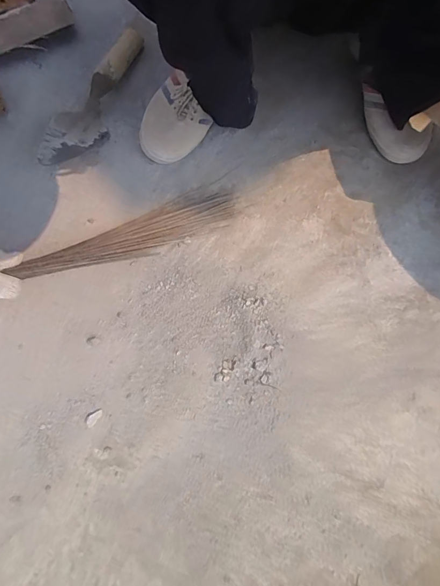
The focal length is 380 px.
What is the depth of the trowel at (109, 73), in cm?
56.4
